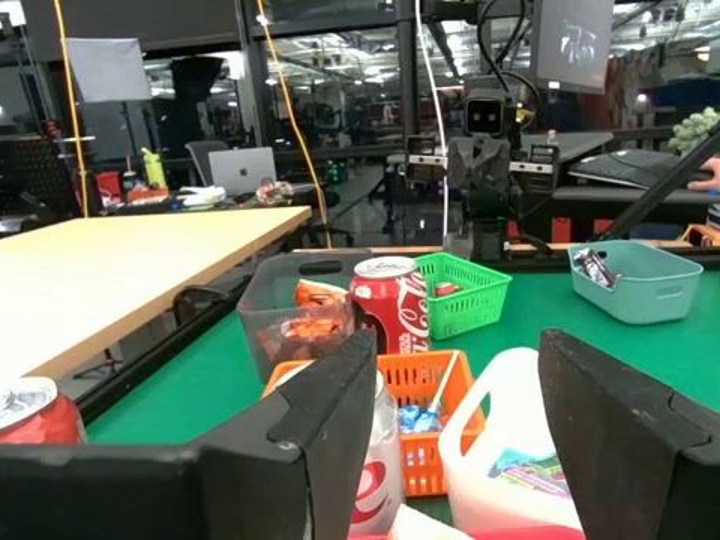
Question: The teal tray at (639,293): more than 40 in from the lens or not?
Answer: No

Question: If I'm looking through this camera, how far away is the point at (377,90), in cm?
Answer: Depth: 344.3 cm.

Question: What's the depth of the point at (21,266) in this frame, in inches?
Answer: Roughly 38.6 in.

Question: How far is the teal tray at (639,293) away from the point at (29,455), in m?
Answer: Straight line: 0.567 m.

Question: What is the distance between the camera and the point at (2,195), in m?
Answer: The depth is 2.325 m.

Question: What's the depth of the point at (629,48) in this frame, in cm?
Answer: Estimated at 323.1 cm.

